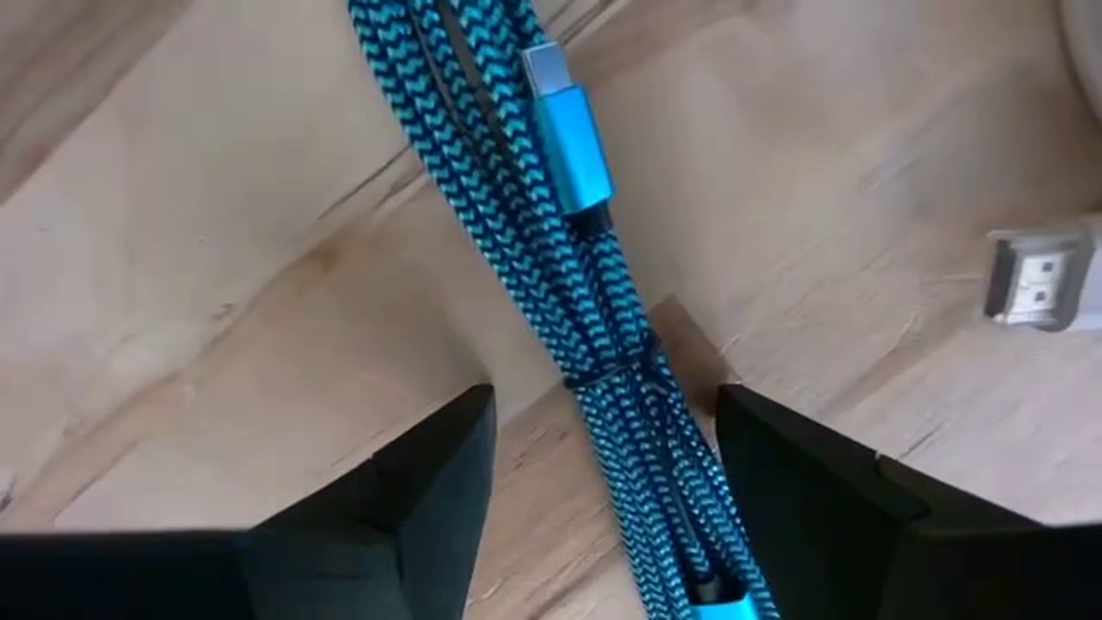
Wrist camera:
Roughly how long would you say the blue metal plug @ (569, 147) is?
=> 2.5 cm
